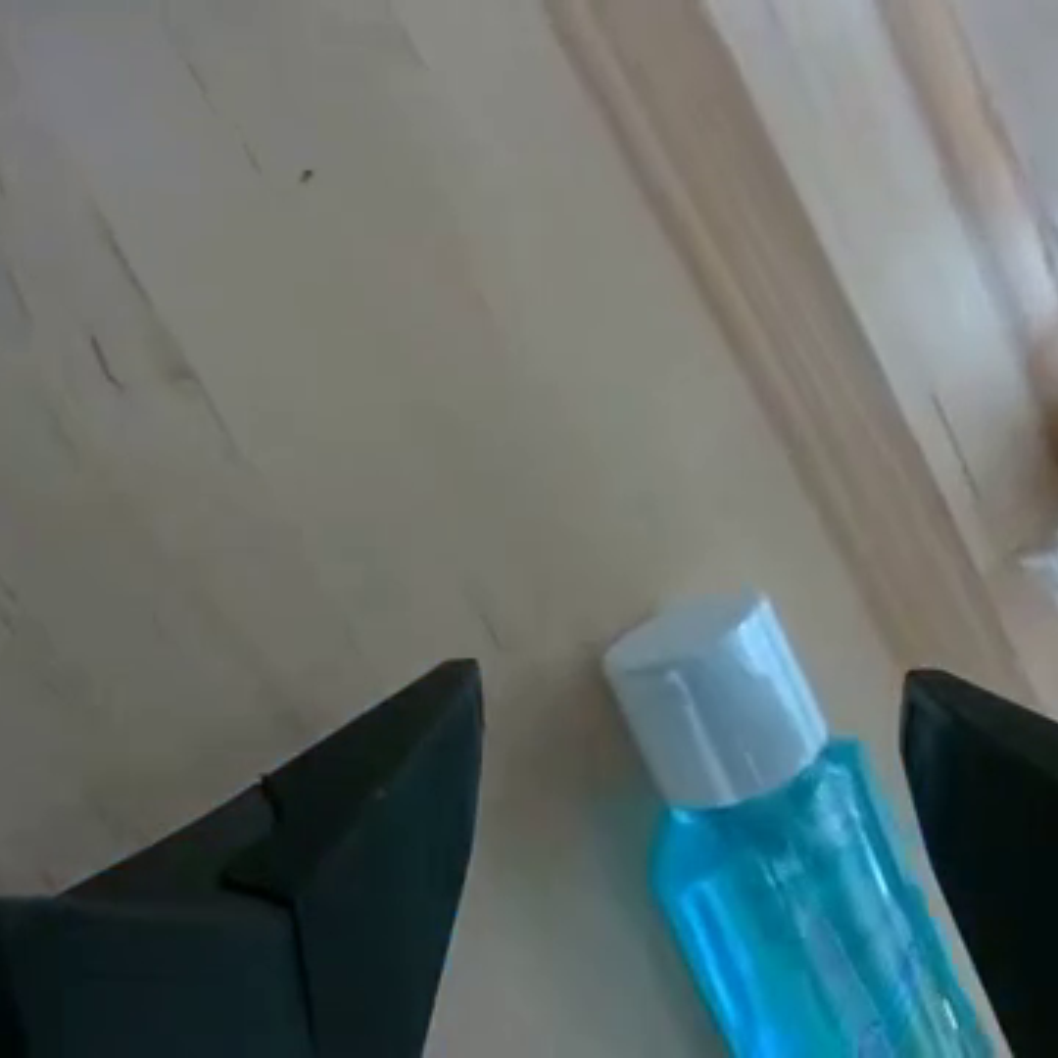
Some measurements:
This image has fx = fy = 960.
Should a person facing the camera turn left to look at the white cap at <706, 680>? yes
If the white cap at <706, 680> were pushed directly away from the centre of the photo, which way would it move in the image, right or left? right
